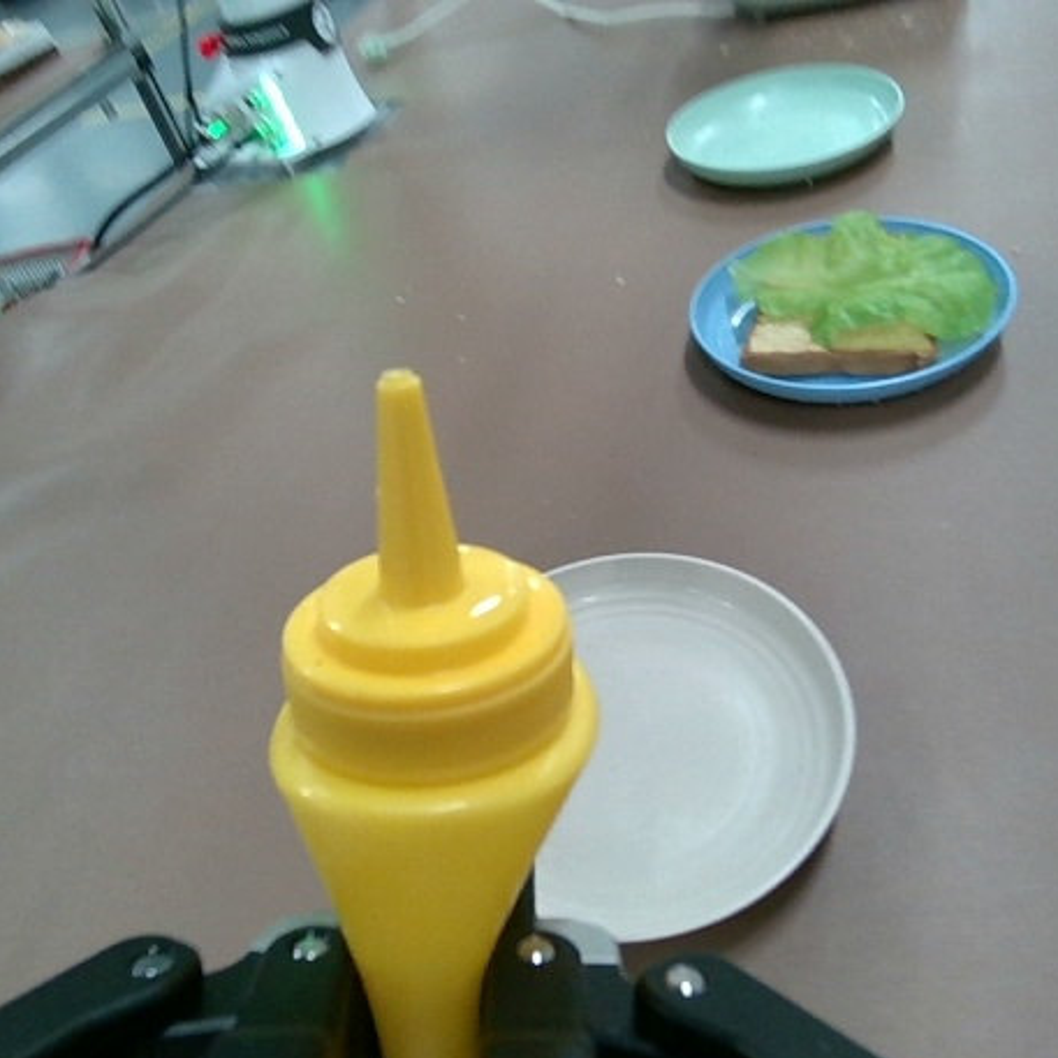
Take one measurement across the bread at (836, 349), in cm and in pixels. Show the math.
True span ~ 11.2 cm
Edges: (747, 344), (936, 356)
Span in pixels = sqrt((936 - 747)**2 + (356 - 344)**2) = 189 px
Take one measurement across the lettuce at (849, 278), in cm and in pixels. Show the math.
True span ~ 15.5 cm
Edges: (735, 284), (987, 271)
Span in pixels = sqrt((987 - 735)**2 + (284 - 271)**2) = 252 px
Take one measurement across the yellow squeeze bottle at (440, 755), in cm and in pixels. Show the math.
True span ~ 3.7 cm
Edges: (284, 704), (566, 796)
Span in pixels = sqrt((566 - 284)**2 + (796 - 704)**2) = 297 px
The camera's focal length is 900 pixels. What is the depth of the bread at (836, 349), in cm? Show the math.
Distance from the camera = focal length * true span / span in pixels = 900 * 11.2 / 189 = 53.3 cm
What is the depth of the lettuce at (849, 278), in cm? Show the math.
Distance from the camera = focal length * true span / span in pixels = 900 * 15.5 / 252 = 55.4 cm
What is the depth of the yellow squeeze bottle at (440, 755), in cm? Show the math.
Distance from the camera = focal length * true span / span in pixels = 900 * 3.7 / 297 = 11.2 cm
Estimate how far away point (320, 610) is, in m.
0.11
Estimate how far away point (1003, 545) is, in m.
0.45
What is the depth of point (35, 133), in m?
1.63
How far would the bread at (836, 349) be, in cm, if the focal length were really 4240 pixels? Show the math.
Distance from the camera = focal length * true span / span in pixels = 4240 * 11.2 / 189 = 251.3 cm
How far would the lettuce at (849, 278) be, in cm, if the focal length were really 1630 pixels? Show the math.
Distance from the camera = focal length * true span / span in pixels = 1630 * 15.5 / 252 = 100.3 cm
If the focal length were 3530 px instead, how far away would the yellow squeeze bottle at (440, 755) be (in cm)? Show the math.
Distance from the camera = focal length * true span / span in pixels = 3530 * 3.7 / 297 = 44.0 cm
